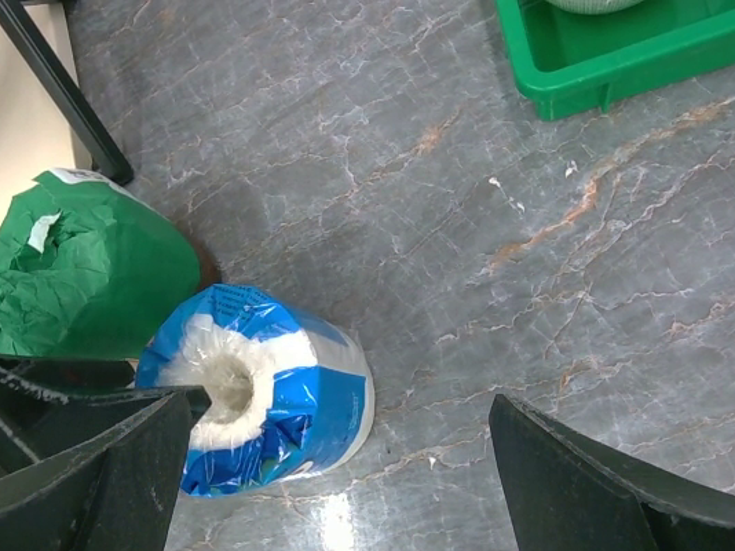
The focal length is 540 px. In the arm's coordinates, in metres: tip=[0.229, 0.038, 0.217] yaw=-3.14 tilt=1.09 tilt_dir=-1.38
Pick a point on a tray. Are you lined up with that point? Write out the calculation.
Tray: pixel (670, 37)
Where the gripper would land, going straight down: (452, 422)
Error right in the picture ≈ 0.131 m
Error up in the picture ≈ 0.193 m
Picture right, in the arm's axes = (cos(yaw), sin(yaw)) = (cos(-3.14), sin(-3.14)) = (-1.000, -0.002)
Picture up, in the arm's axes = (-sin(yaw), cos(yaw)) = (0.002, -1.000)
Move = error right × picture right + error up × picture up = 0.131 × (-1.000, -0.002) + 0.193 × (0.002, -1.000) = (-0.131, -0.193) m
New position = tip + move = (0.229, 0.038) + (-0.131, -0.193) = (0.098, -0.155) m
Distance to move = √((-0.131)² + (-0.193)²) = 0.233 m
Lined up (within 0.02 m)? 0.233 ≥ 0.02, so no
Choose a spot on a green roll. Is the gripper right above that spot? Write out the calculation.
Green roll: pixel (87, 269)
Where the gripper would land, going straight down: (452, 422)
Error right in the picture ≈ -0.182 m
Error up in the picture ≈ 0.084 m
Picture right, in the arm's axes = (cos(yaw), sin(yaw)) = (cos(-3.14), sin(-3.14)) = (-1.000, -0.002)
Picture up, in the arm's axes = (-sin(yaw), cos(yaw)) = (0.002, -1.000)
Move = error right × picture right + error up × picture up = -0.182 × (-1.000, -0.002) + 0.084 × (0.002, -1.000) = (0.182, -0.084) m
New position = tip + move = (0.229, 0.038) + (0.182, -0.084) = (0.411, -0.046) m
Distance to move = √(0.182² + (-0.084)²) = 0.200 m
Lined up (within 0.02 m)? 0.200 ≥ 0.02, so no
